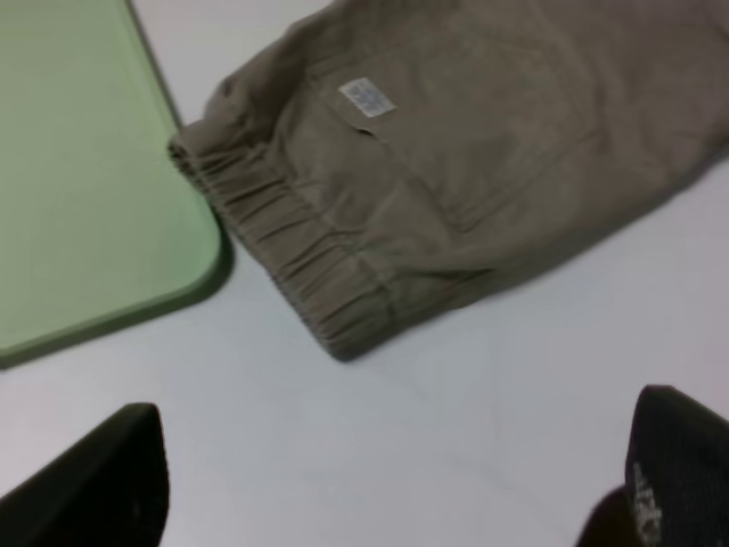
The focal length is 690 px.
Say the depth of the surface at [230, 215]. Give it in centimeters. 38.9 centimetres.
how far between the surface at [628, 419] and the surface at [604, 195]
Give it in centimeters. 13.4 centimetres.
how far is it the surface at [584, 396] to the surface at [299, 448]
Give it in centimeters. 15.2 centimetres.
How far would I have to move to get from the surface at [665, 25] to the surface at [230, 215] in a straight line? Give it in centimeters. 32.5 centimetres.
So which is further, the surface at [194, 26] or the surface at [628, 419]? The surface at [194, 26].
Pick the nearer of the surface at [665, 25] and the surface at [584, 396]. The surface at [584, 396].
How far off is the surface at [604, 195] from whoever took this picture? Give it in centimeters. 41.7 centimetres.
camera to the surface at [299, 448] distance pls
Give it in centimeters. 34.9 centimetres.
